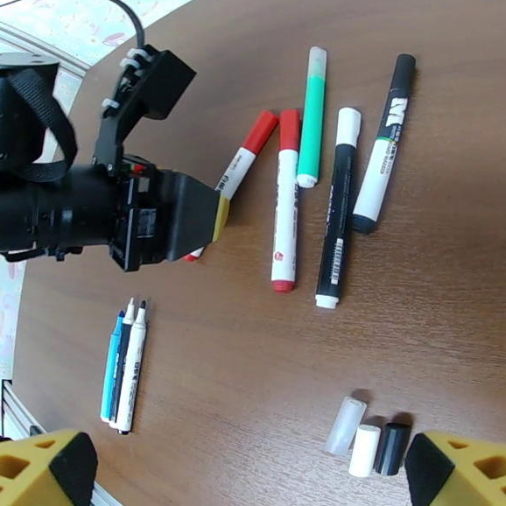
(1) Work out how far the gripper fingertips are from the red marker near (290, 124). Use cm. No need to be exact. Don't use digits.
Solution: Twenty-five centimetres.
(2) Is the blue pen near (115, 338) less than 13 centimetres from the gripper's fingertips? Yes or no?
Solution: No.
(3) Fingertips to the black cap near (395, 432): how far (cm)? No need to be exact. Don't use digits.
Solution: Thirteen centimetres.
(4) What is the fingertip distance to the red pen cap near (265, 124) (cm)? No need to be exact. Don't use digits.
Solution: Twenty-six centimetres.
